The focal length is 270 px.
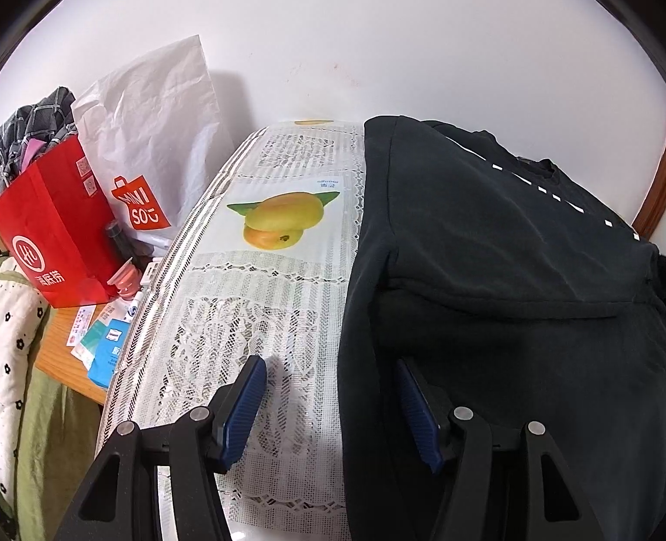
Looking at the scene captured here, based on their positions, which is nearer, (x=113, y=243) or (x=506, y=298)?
(x=506, y=298)

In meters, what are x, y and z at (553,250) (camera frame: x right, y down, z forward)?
(0.179, -0.021, 0.161)

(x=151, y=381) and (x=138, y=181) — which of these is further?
(x=138, y=181)

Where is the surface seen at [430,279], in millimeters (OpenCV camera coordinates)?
(50, 4, 129)

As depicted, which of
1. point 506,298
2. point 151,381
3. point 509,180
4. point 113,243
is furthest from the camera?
point 113,243

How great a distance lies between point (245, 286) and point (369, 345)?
0.077 meters

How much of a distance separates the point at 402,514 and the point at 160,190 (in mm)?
392

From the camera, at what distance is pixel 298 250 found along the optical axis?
0.532 ft

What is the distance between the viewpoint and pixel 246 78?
30.4 centimetres

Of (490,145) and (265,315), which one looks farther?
(490,145)

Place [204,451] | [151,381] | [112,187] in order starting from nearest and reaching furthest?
[204,451] < [151,381] < [112,187]

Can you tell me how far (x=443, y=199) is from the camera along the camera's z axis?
0.593ft

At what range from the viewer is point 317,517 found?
71mm

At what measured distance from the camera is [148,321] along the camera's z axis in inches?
4.98

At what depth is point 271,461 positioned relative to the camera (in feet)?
0.284

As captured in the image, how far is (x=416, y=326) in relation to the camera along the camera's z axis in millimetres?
121

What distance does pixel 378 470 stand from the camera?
0.078 m

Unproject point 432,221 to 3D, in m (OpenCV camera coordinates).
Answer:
(0.063, -0.032, 0.158)

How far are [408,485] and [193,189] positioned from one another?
38.0 cm

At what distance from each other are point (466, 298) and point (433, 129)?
21.8 cm

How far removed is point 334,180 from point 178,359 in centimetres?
17.9

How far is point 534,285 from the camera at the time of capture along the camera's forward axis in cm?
14.2

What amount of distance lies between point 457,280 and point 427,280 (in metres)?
0.020
